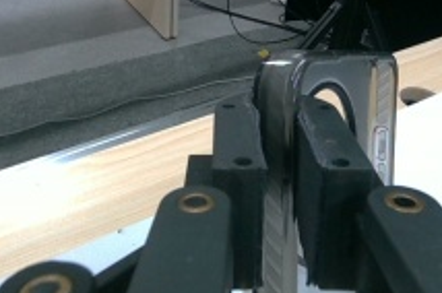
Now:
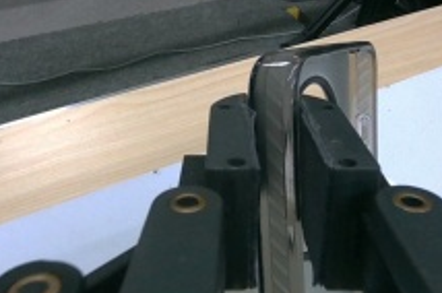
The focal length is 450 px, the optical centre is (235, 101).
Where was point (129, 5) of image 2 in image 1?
[102, 53]
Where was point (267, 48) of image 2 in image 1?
[240, 89]
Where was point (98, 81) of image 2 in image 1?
[72, 130]
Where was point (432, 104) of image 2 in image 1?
hidden
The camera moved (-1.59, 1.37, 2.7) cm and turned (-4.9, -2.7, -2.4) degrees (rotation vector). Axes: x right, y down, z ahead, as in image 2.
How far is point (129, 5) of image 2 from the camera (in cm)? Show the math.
Same point in image 1: (102, 53)
Lens distortion: small
With the camera's turn undone = (102, 53) rotated by (4.9, 2.7, 2.4) degrees = (126, 9)
Shift in y = 9 - 5 = 4 px, too small to triangulate
Estimated depth ≈ 165.2 cm
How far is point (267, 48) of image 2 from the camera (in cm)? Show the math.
Same point in image 1: (240, 89)
Lens distortion: small
With the camera's turn undone = (240, 89) rotated by (4.9, 2.7, 2.4) degrees = (263, 51)
Shift in x = 263 - 267 = -4 px, too small to triangulate
Estimated depth ≈ 152.4 cm
